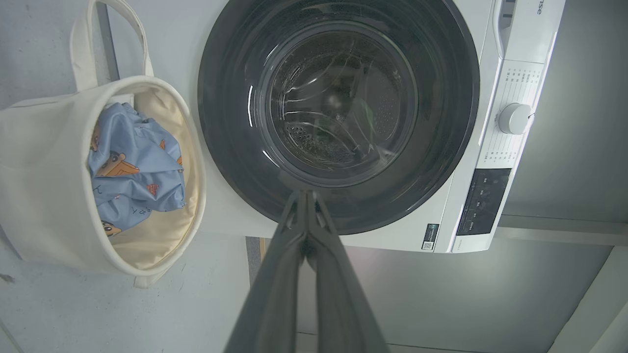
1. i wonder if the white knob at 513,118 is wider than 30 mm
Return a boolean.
true
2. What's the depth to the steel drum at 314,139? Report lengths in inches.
20
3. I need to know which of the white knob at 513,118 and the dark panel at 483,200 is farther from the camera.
dark panel
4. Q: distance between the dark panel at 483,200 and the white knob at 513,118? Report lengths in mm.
175
